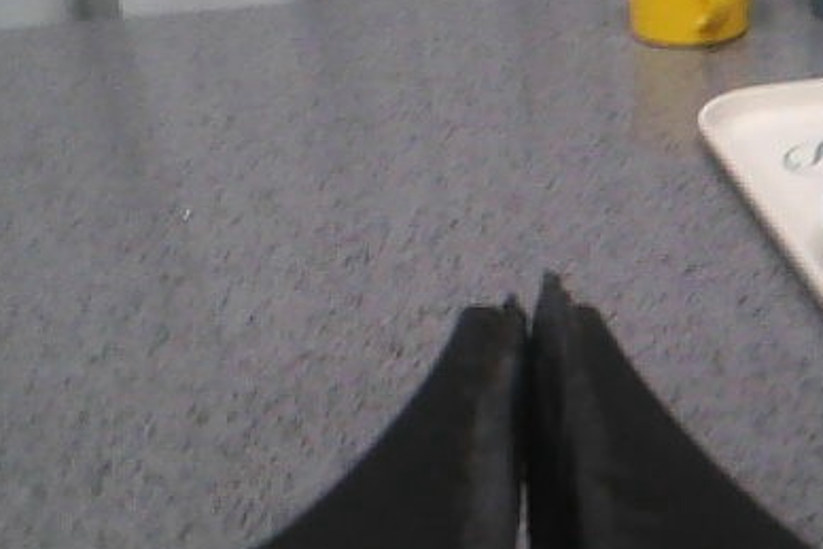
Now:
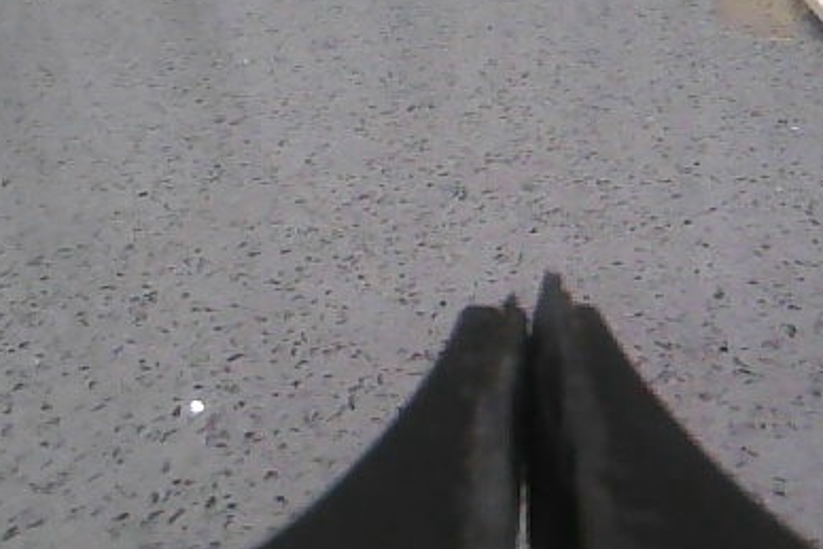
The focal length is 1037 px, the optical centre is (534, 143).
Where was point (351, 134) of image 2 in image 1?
[292, 291]
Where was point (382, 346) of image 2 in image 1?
hidden
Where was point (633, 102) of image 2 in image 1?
[555, 251]
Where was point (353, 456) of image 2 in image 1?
out of view
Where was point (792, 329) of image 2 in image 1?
hidden
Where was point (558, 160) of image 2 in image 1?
hidden
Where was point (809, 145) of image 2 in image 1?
[714, 292]
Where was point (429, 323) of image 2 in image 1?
hidden
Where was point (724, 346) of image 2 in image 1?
hidden
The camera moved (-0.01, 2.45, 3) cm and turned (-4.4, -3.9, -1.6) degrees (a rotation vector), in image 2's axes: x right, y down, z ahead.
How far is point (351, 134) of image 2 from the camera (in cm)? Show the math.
Same point in image 1: (292, 291)
Lens distortion: small
With the camera's turn undone = (292, 291) rotated by (4.4, 3.9, 1.6) degrees = (364, 203)
Shift in y = 203 − 134 = 69 px
Pixels from centre = 203 − 143 = 60 px
Depth = (focal length × move down − pixels from centre × move ahead) ÷ shift = (1037 × 2.45 − 60 × 3) ÷ 69 = (2540.65 − 180) ÷ 69 = 2360.65 ÷ 69 = 34.2 cm
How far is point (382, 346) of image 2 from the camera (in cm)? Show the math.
Same point in image 1: hidden, so can't triangulate
Depth by eye ≈ 24.0 cm
